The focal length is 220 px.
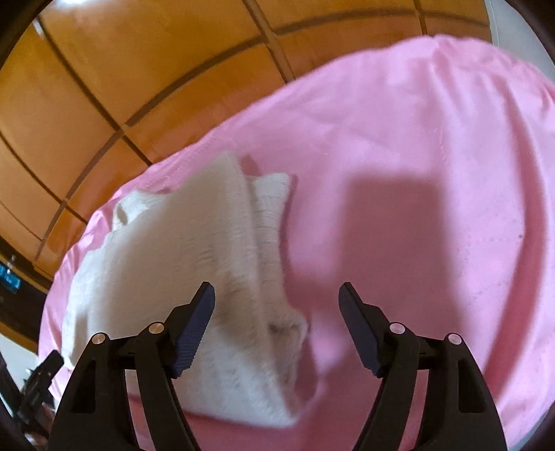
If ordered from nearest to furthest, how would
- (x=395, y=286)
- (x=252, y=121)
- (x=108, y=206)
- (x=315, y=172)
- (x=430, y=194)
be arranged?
(x=395, y=286)
(x=430, y=194)
(x=315, y=172)
(x=252, y=121)
(x=108, y=206)

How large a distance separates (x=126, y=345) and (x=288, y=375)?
0.091 m

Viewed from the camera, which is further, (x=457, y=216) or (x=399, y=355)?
(x=457, y=216)

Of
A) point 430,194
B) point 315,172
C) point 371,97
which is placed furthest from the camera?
point 371,97

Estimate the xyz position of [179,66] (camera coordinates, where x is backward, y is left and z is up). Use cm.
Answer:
(-31.7, 19.9, 32.6)

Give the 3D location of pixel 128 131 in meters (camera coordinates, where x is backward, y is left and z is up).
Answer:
(-0.388, 0.355, 0.227)

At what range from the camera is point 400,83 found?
245 mm

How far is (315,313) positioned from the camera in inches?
5.23

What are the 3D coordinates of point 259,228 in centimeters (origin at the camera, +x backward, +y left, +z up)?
(-16.9, 1.4, -0.3)

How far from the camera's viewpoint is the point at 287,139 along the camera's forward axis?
26.3 cm

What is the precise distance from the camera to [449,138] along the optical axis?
0.543ft

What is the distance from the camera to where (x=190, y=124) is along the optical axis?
426 millimetres

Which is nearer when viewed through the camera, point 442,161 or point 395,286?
point 395,286

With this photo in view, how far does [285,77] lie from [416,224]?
41.3cm

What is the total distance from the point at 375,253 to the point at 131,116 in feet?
1.754

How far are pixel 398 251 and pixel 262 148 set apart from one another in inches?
8.37

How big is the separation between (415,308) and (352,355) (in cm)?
4.9

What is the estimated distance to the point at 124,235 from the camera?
0.251m

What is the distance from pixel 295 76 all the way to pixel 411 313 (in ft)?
1.552

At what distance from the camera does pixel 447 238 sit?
0.122 metres

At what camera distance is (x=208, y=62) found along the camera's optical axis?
1.074 ft

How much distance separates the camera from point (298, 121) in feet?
0.913
